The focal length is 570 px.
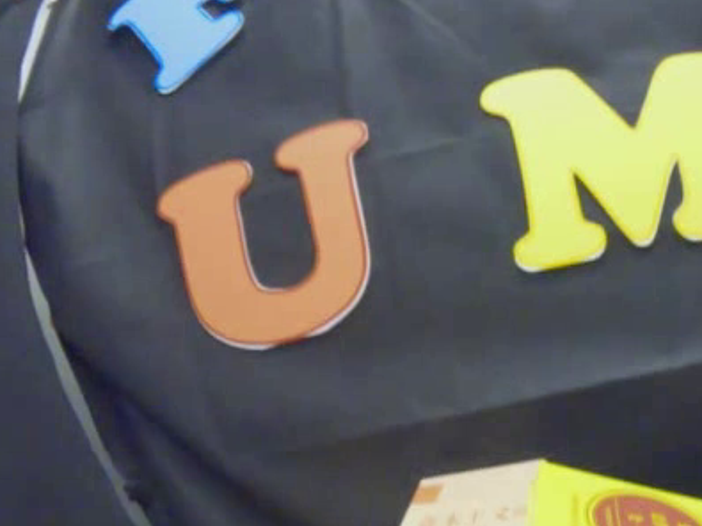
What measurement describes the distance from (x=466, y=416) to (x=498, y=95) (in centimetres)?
48.0

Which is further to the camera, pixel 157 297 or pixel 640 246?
pixel 157 297

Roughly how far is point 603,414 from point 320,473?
422mm

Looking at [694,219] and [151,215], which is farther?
[151,215]

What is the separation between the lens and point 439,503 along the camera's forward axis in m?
0.595

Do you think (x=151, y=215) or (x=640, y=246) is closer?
(x=640, y=246)

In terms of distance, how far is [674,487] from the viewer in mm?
609

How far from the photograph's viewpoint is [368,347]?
2.494 ft

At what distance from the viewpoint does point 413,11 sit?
2.368 feet

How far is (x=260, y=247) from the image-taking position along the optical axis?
81.6 cm

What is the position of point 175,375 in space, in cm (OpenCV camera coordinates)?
(-29.4, 17.6, 87.8)

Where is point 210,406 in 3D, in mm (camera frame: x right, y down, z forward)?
(-231, 229, 858)

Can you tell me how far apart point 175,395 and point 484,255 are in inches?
21.37

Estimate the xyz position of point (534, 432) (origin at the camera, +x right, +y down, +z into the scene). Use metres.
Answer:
(0.233, 0.252, 0.680)

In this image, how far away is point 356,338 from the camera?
0.766 meters

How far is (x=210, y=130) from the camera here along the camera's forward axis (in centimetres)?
85.0

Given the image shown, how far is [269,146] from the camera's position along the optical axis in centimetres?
81.3

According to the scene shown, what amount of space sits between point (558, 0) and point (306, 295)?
1.811 feet

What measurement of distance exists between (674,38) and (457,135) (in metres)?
0.310

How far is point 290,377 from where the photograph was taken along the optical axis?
2.640ft

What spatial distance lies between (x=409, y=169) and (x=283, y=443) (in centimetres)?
46.9
